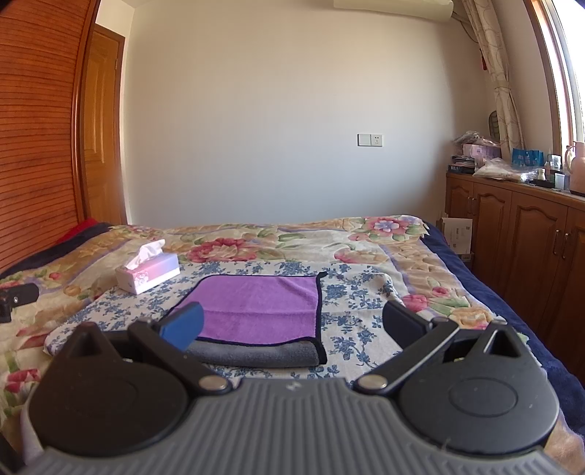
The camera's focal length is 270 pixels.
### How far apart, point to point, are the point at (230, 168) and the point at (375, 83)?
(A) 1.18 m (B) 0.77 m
(A)

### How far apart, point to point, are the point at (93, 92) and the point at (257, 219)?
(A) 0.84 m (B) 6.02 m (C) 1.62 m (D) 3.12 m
(C)

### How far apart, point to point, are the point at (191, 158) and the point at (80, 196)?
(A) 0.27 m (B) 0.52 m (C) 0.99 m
(C)

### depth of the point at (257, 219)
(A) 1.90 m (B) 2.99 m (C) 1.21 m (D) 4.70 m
(A)

